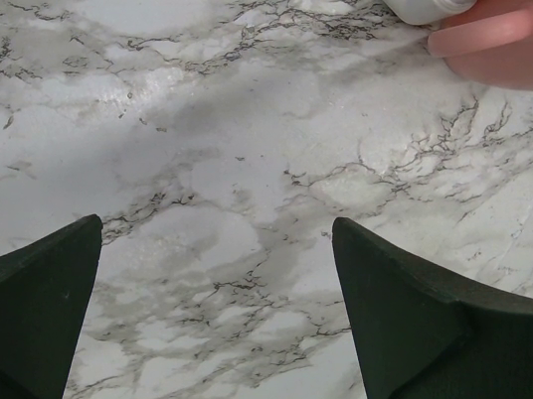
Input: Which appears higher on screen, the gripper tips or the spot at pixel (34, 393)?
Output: the gripper tips
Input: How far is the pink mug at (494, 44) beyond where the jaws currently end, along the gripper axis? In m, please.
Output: 0.077 meters
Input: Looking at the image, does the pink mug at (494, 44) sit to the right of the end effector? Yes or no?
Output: yes
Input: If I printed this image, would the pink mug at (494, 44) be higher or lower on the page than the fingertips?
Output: higher
